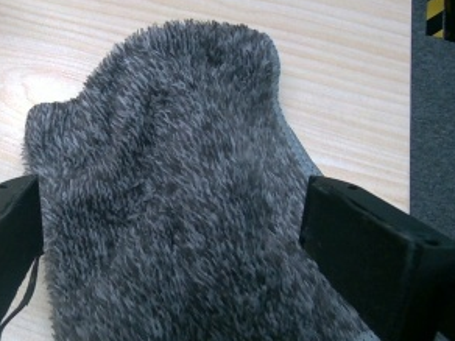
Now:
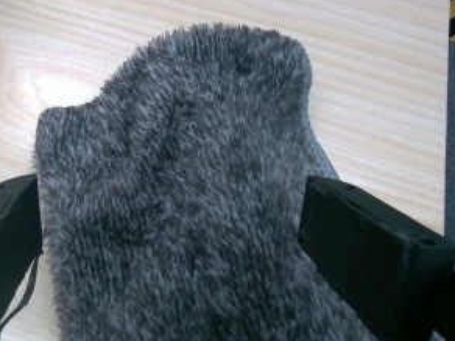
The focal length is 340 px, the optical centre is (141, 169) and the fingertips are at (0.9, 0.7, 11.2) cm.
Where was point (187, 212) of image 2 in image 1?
[165, 192]
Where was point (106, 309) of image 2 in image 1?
[93, 283]
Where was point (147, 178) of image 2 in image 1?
[127, 162]
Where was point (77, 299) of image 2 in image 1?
[65, 276]
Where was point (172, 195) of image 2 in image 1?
[151, 178]
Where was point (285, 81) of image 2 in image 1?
[255, 71]
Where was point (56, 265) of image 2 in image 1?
[46, 245]
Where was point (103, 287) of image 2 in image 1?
[90, 264]
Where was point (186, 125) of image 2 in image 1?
[161, 112]
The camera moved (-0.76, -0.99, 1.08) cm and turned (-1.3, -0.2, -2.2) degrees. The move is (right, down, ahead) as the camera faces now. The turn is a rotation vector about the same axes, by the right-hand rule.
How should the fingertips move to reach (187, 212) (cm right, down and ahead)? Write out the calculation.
Match in image 1: (165, 192)
Lens distortion: small
Without the rotation = (165, 192) rotated by (1.3, 0.2, 2.2) degrees = (165, 185)
Parallax in y = 185 - 212 = -27 px
Pixels from centre = 185 - 169 = 16 px
Depth = (focal length × move down - pixels from centre × move ahead) / parallax = (340 × (-0.99) - 16 × 1.08) / (-27) = (-336.6 - 17.28) / (-27) = -353.88 / (-27) = 13.1 cm
Right of the camera = (x - centre x) × depth / focal length = (187 - 141) × 13.1 / 340 = 1.8 cm
Down from the camera = (y - centre y) × depth / focal length = (212 - 169) × 13.1 / 340 = 1.7 cm
From the fingertips = (right, down, depth) - fingertips = (1.8, 1.7, 13.1) - (0.9, 0.7, 11.2) = (0.9, 1.0, 1.9) cm
Is that point where the fingertips would close? maybe
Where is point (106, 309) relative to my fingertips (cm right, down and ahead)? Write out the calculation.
Match in image 1: (93, 283)
Lens distortion: small
Without the rotation = (93, 283) rotated by (1.3, 0.2, 2.2) degrees = (90, 273)
Parallax in y = 273 - 309 = -36 px
Pixels from centre = 273 - 169 = 104 px
Depth = (focal length × move down - pixels from centre × move ahead) / parallax = (340 × (-0.99) - 104 × 1.08) / (-36) = (-336.6 - 112.32) / (-36) = -448.92 / (-36) = 12.5 cm
Right of the camera = (x - centre x) × depth / focal length = (106 - 141) × 12.5 / 340 = -1.3 cm
Down from the camera = (y - centre y) × depth / focal length = (309 - 169) × 12.5 / 340 = 5.1 cm
From the fingertips = (right, down, depth) - fingertips = (-1.3, 5.1, 12.5) - (0.9, 0.7, 11.2) = (-2.2, 4.4, 1.3) cm
Is that point where the fingertips would close? no
